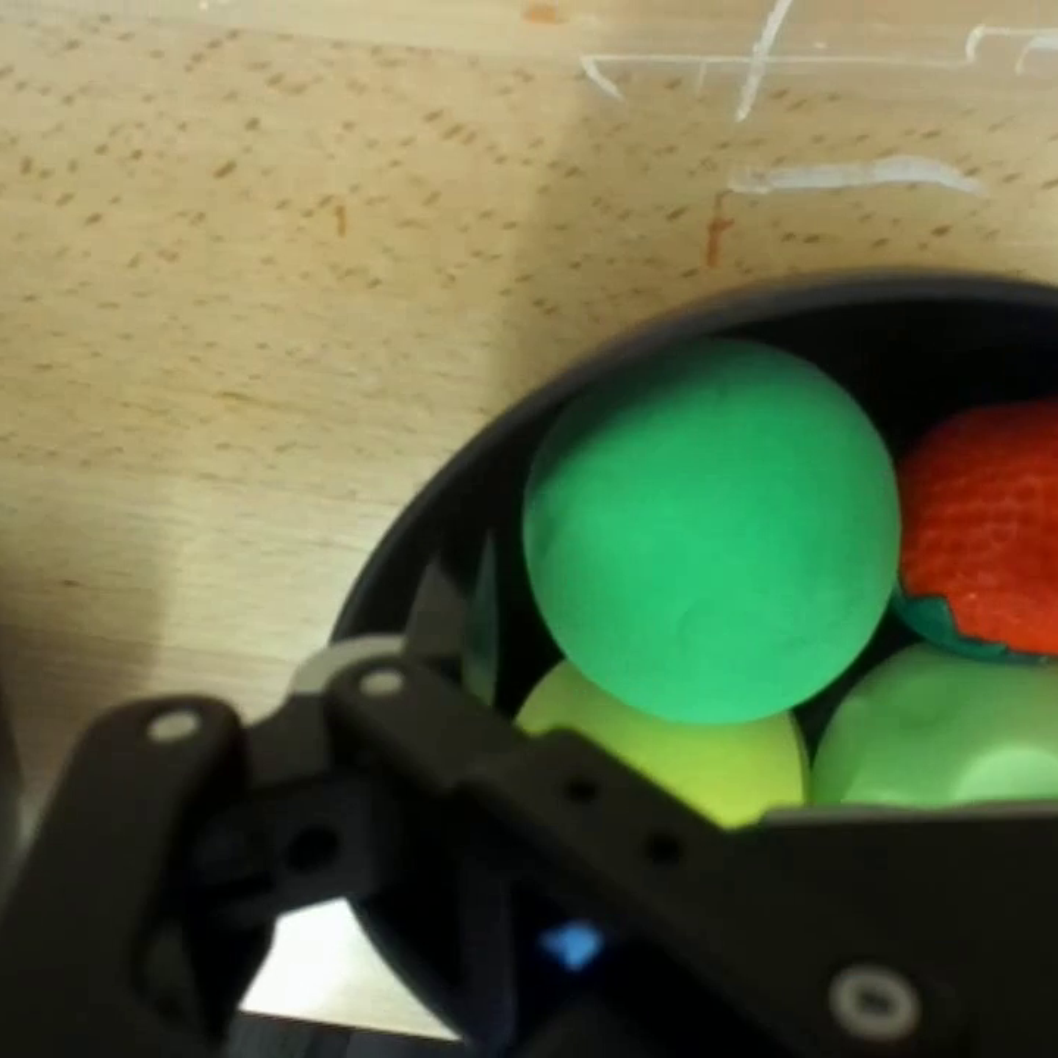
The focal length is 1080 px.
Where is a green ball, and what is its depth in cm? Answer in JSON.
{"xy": [710, 531], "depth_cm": 15.9}
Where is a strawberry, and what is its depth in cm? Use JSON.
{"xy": [1019, 516], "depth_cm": 17.4}
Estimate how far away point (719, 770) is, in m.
0.186
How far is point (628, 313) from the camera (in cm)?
20.0
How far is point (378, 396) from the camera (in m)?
0.213
